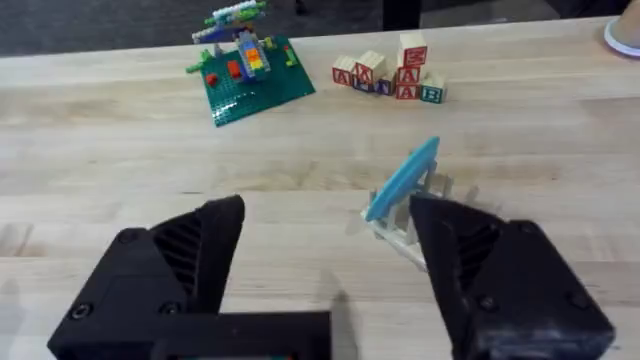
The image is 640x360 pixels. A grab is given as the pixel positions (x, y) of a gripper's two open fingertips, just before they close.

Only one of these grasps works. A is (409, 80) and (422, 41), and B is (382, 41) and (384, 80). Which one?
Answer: A

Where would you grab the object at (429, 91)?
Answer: [[385, 58], [436, 67]]

